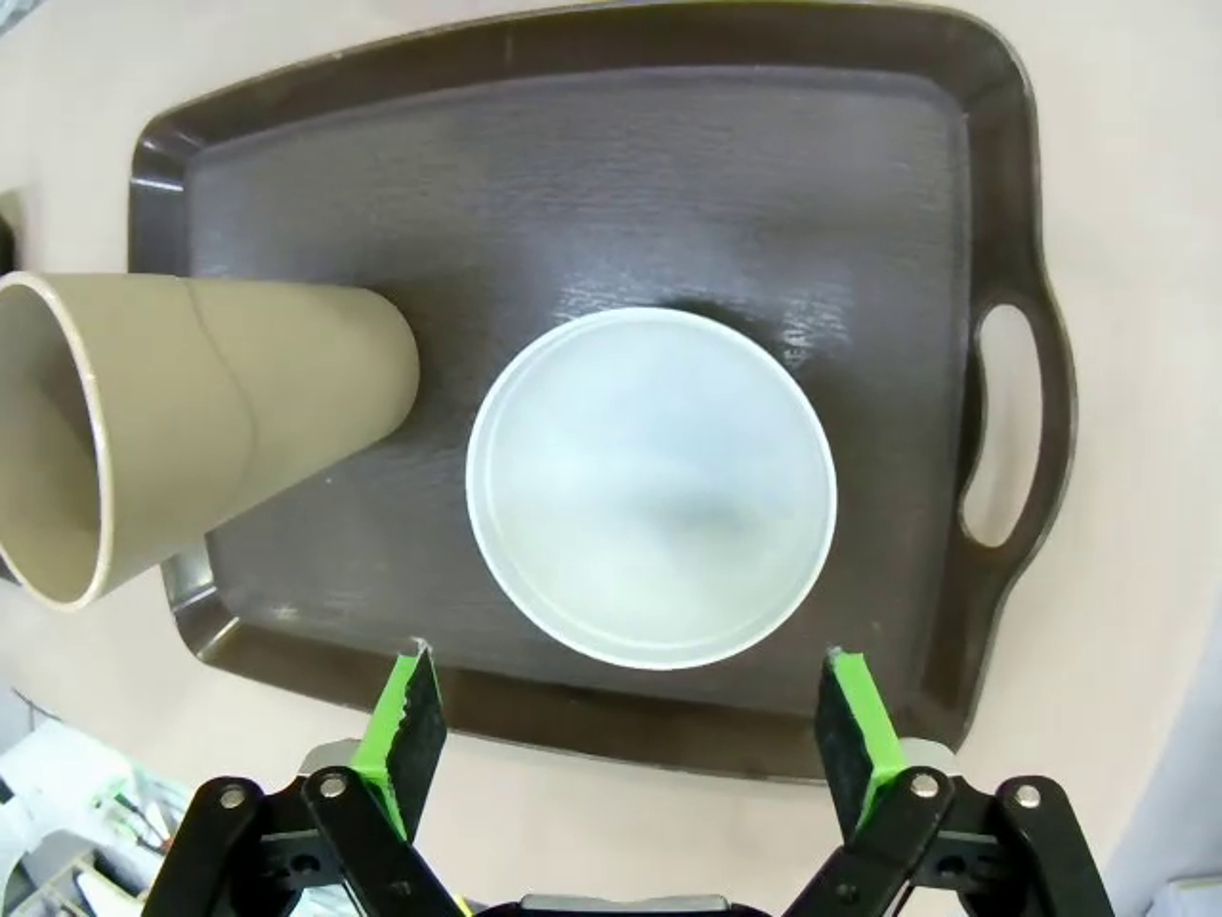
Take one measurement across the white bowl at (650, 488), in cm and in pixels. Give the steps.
Real size ≈ 11.4 cm
Edges: (652, 308), (652, 669)
Size in the image = 669 - 308 = 361 px
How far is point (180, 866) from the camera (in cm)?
7.2
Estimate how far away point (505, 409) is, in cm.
21.9
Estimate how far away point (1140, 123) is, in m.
0.18
